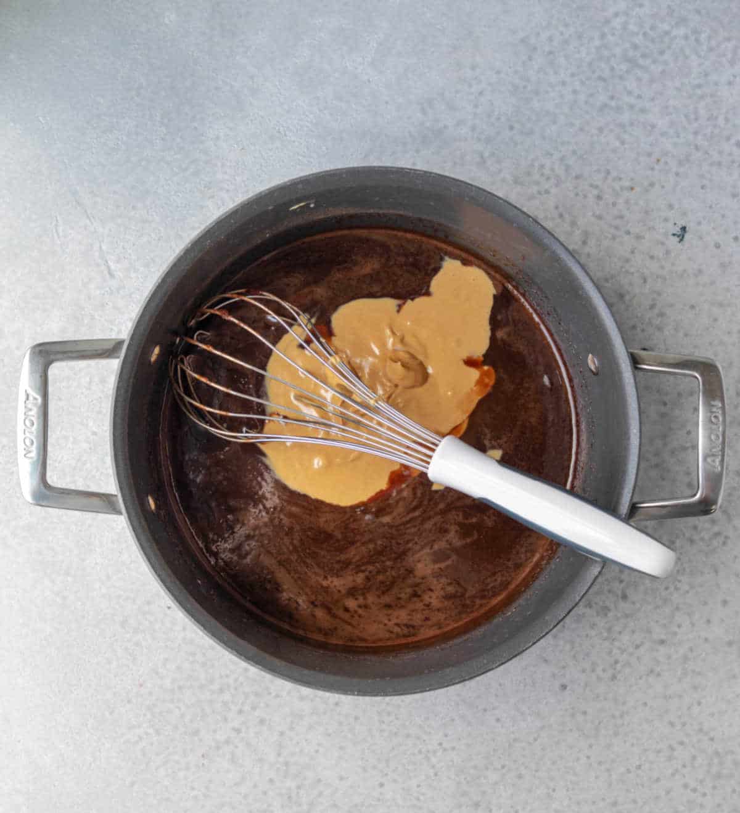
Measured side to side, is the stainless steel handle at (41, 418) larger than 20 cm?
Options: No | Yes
No
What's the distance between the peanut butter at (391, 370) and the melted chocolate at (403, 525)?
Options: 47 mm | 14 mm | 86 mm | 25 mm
86 mm
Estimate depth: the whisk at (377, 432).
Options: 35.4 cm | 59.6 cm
59.6 cm
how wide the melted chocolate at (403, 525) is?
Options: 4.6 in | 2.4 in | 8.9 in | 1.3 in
8.9 in
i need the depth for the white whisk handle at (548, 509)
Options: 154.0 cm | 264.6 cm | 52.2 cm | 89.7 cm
52.2 cm
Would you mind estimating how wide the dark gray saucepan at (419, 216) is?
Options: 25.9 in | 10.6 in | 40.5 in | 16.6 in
10.6 in
